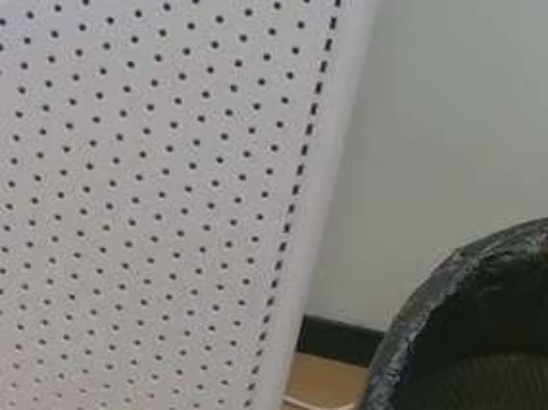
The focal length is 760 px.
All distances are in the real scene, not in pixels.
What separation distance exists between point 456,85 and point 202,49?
58.6 centimetres

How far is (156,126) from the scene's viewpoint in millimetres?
505

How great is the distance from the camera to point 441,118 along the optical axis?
1013mm

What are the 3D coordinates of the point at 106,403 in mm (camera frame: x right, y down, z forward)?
(-124, 147, 555)

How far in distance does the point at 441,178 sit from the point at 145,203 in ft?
1.978

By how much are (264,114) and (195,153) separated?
0.052 m

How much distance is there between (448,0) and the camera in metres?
0.978

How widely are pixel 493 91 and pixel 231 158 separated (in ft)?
1.954

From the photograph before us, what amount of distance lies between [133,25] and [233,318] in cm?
20.5

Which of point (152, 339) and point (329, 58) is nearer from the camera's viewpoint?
point (329, 58)

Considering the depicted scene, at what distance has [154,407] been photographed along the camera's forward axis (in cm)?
55.3

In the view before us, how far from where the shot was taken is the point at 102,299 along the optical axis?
53.6 centimetres

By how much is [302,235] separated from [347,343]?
585mm

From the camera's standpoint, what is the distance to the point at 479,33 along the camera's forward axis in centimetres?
98.3

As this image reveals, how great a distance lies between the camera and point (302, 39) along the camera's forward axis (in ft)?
1.596

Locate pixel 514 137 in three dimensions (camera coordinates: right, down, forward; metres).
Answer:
(0.320, -0.089, 1.009)

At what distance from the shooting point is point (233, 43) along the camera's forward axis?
48.9cm

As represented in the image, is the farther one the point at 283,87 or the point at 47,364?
the point at 47,364

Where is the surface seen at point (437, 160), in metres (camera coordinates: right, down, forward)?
(0.221, -0.059, 1.026)

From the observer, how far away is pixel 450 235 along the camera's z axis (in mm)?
1046
